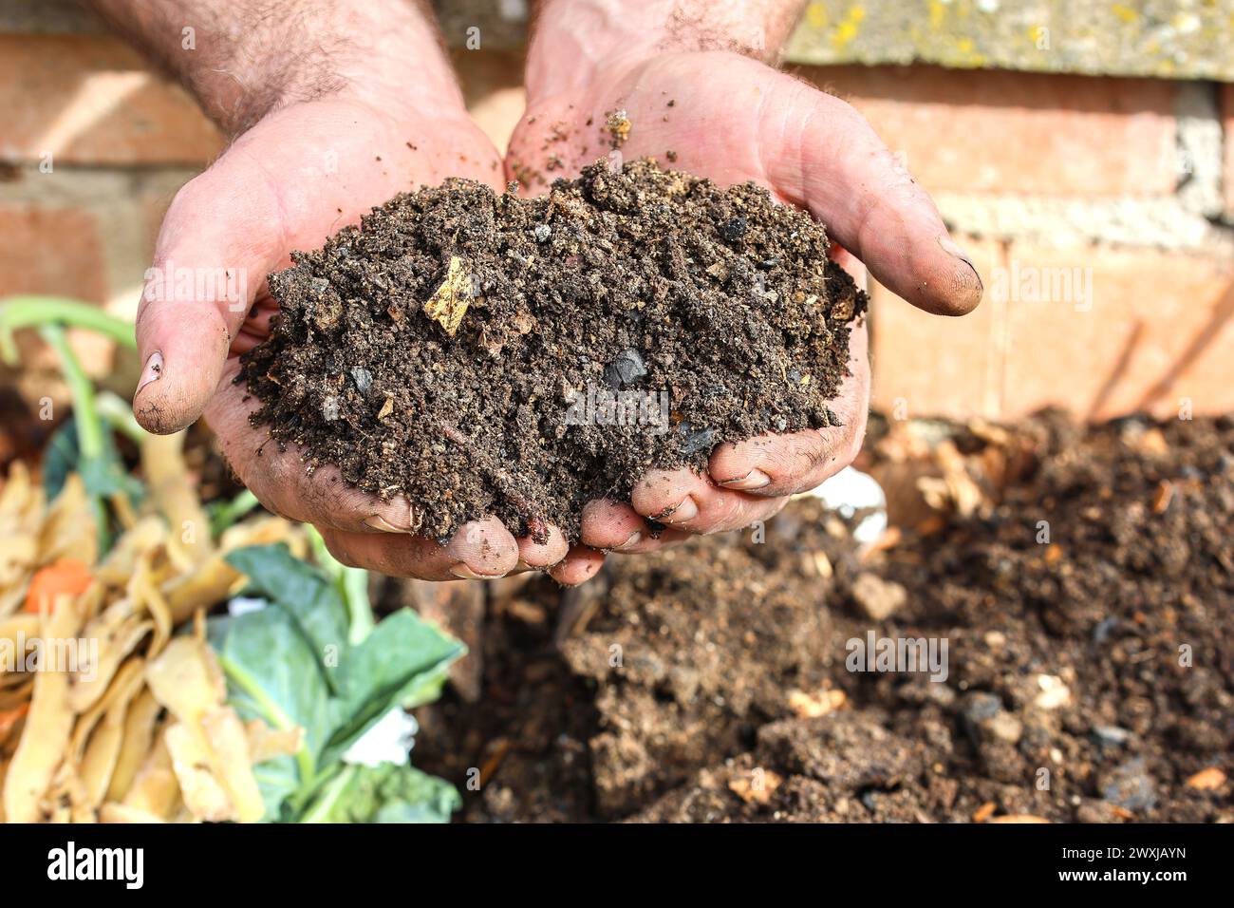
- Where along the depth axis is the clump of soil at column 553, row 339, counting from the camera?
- 0.441 m
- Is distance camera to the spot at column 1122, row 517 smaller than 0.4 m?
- no
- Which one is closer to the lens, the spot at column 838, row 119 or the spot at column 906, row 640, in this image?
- the spot at column 838, row 119
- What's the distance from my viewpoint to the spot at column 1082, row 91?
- 0.634 m
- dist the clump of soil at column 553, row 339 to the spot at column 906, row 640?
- 0.184 m
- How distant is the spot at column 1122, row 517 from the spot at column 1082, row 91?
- 0.169 m
